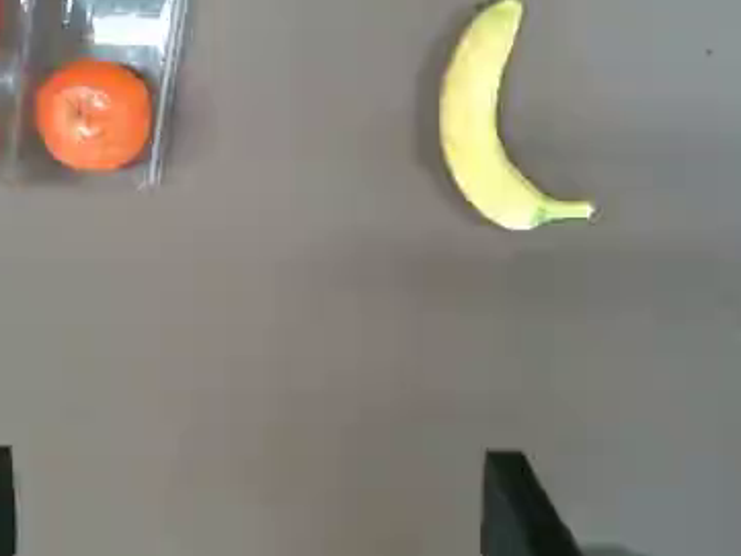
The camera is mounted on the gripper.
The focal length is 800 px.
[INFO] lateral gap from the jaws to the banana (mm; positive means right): 146
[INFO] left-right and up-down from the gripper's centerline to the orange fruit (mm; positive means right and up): [-125, 68]
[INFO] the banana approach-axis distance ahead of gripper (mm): 416
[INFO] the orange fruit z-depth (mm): 503
